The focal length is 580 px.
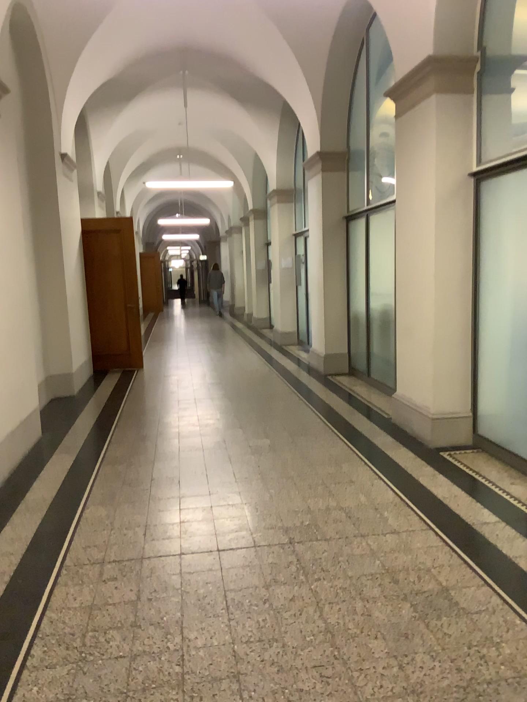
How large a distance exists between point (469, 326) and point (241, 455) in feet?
7.08

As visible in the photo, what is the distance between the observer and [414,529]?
3.28m

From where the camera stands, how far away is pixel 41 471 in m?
4.39

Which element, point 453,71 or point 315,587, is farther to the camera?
point 453,71

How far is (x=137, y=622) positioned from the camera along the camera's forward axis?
2.50 m

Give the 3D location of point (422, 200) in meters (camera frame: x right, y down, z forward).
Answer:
(1.29, -1.22, 4.77)

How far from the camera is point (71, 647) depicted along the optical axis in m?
2.36

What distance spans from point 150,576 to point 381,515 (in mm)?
1397

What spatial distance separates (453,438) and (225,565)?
2498 millimetres

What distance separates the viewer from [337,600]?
260cm

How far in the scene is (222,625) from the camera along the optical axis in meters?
2.46

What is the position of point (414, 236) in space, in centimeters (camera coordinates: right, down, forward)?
(126, -95, 493)

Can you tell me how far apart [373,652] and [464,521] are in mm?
1328

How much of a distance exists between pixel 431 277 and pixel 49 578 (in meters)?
3.47

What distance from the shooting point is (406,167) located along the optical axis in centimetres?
499

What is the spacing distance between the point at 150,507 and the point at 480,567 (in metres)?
1.96

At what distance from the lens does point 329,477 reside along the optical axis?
4129 mm

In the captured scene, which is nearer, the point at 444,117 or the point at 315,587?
the point at 315,587

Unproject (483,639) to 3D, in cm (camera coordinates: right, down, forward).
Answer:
(86, 115, 231)

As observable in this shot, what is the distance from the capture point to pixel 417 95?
4.72 meters
